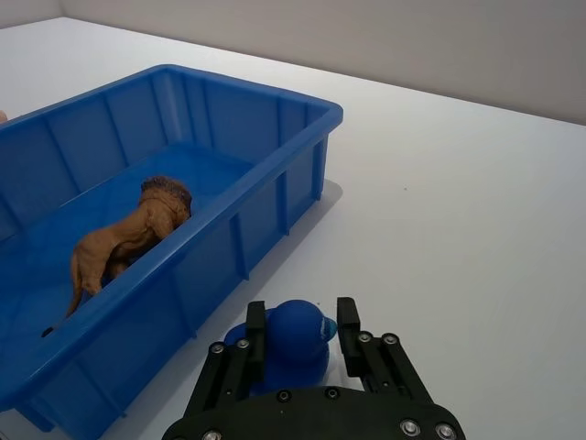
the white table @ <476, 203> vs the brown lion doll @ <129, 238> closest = The brown lion doll.
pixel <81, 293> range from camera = 204 millimeters.
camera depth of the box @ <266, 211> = 224 millimeters.
